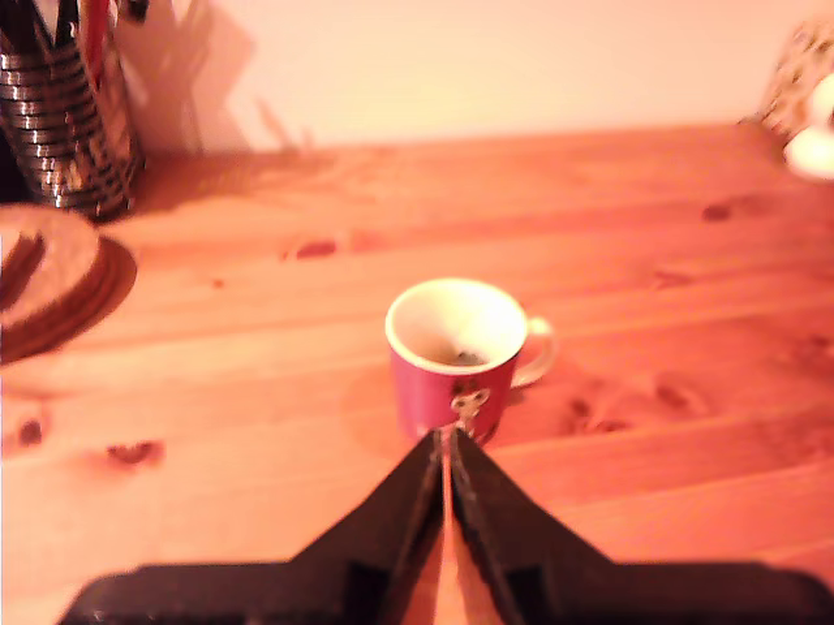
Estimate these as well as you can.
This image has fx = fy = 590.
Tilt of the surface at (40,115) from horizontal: 87°
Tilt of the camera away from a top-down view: 50°
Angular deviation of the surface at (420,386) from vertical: 5°
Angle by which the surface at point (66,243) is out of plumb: 88°
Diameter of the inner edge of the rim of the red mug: 7.6 centimetres
